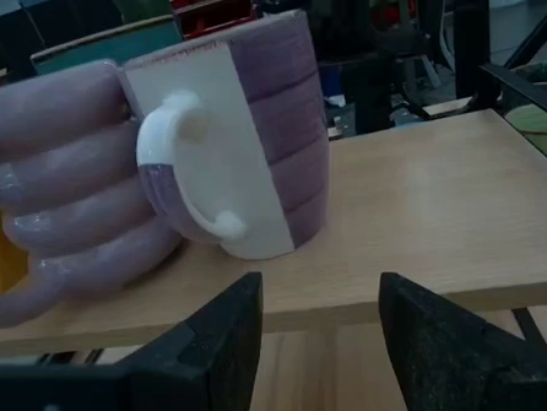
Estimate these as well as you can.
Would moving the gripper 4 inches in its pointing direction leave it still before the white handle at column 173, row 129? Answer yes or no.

No.

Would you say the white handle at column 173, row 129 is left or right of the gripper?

Left.

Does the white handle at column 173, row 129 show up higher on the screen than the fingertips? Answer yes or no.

Yes.

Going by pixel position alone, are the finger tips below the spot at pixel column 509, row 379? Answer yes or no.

No.

